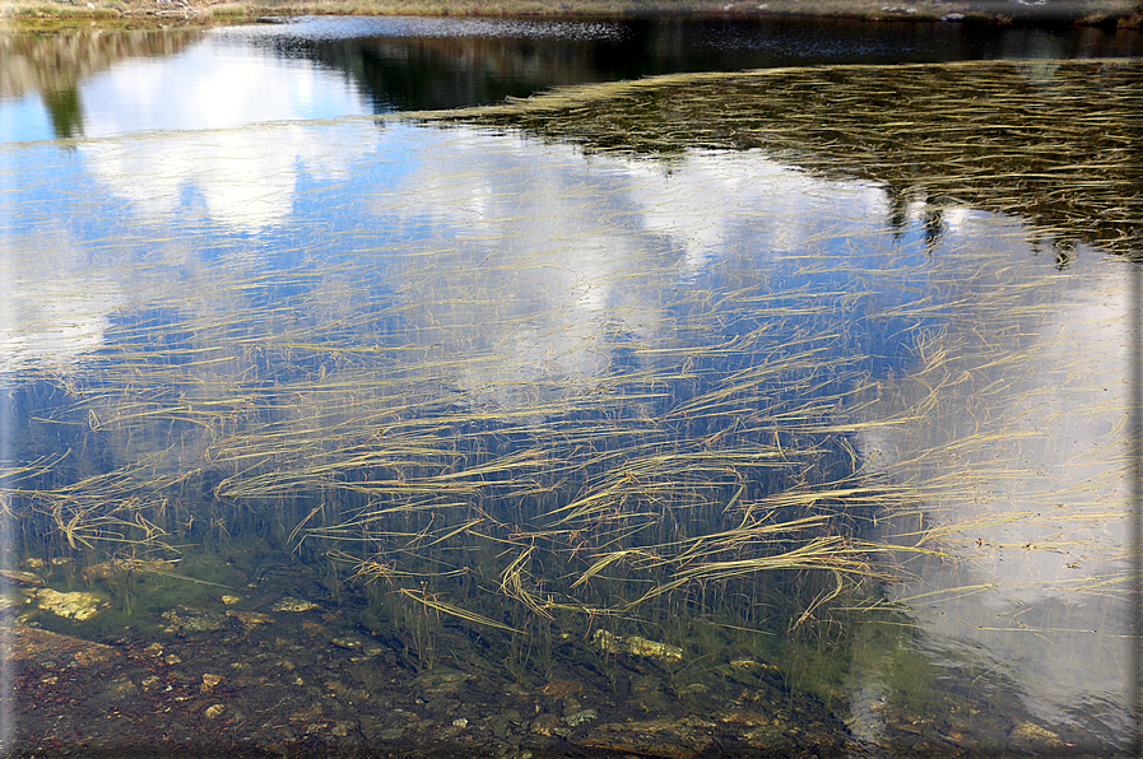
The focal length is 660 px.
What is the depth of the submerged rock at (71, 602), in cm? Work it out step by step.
Edge pixels: (37, 598), (107, 606)
Physical size ≈ 26.6 cm
Apparent size = √((107 - 37)² + (606 - 598)²) = 70 px
Distance from the camera = focal length × physical size / apparent size = 660 × 26.6 / 70 = 250.8 cm
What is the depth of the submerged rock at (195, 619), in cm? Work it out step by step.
Edge pixels: (162, 618), (220, 618)
Physical size ≈ 20.9 cm
Apparent size = 220 - 162 = 58 px
Distance from the camera = focal length × physical size / apparent size = 660 × 20.9 / 58 = 237.8 cm
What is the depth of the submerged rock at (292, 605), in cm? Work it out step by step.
Edge pixels: (273, 605), (318, 606)
Physical size ≈ 17.0 cm
Apparent size = √((318 - 273)² + (606 - 605)²) = 45 px
Distance from the camera = focal length × physical size / apparent size = 660 × 17.0 / 45 = 249.3 cm
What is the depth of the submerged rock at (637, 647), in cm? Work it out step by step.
Edge pixels: (593, 638), (682, 655)
Physical size ≈ 31.7 cm
Apparent size = √((682 - 593)² + (655 - 638)²) = 91 px
Distance from the camera = focal length × physical size / apparent size = 660 × 31.7 / 91 = 229.9 cm
